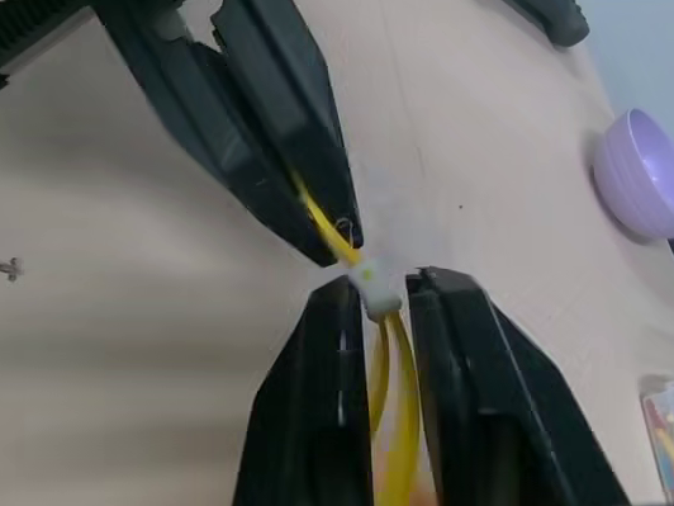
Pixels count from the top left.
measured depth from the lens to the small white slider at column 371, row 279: 91 millimetres
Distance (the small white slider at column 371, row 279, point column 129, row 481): 103 millimetres
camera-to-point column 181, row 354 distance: 167 millimetres
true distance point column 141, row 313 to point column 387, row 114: 185 millimetres
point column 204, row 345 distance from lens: 173 millimetres
